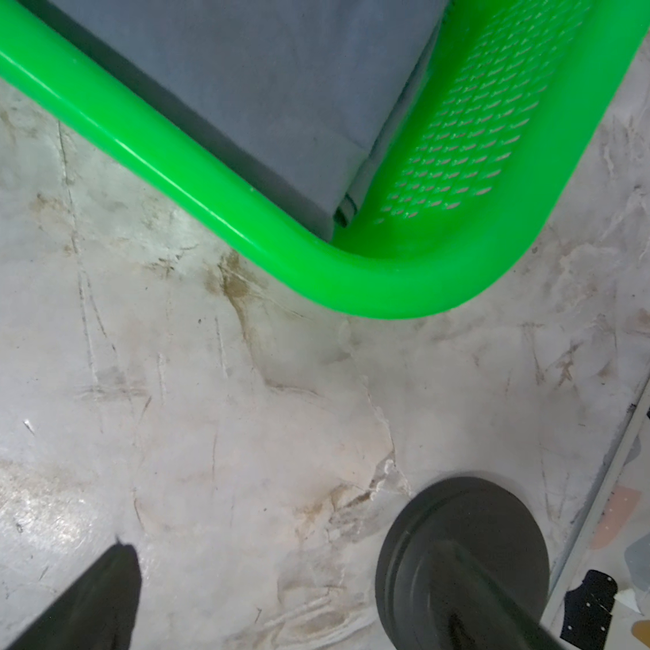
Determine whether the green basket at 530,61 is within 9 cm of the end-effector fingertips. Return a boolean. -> False
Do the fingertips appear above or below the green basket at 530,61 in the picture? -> Below
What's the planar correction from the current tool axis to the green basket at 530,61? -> Right 10.0 cm, up 11.4 cm
